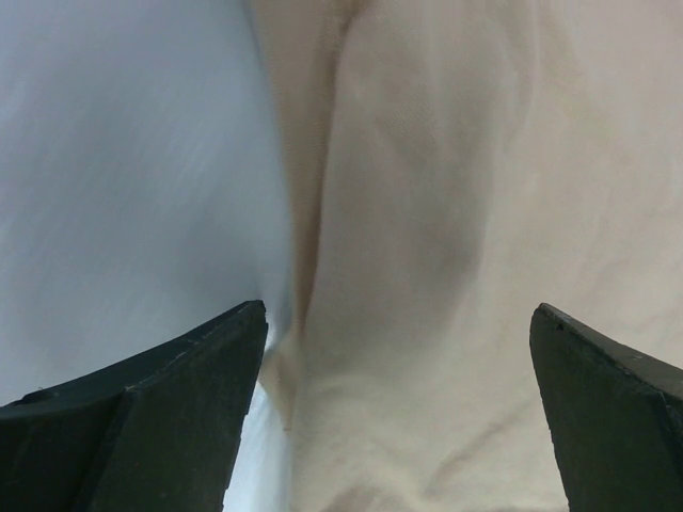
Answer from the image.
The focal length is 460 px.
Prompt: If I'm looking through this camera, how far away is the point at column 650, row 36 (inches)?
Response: 7.0 in

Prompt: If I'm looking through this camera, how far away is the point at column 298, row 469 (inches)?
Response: 7.0 in

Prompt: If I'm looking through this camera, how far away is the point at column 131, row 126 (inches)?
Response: 5.1 in

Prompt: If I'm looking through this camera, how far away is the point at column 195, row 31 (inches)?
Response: 5.0 in

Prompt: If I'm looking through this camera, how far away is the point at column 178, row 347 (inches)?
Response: 4.3 in

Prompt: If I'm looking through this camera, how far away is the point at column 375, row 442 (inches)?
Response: 7.3 in

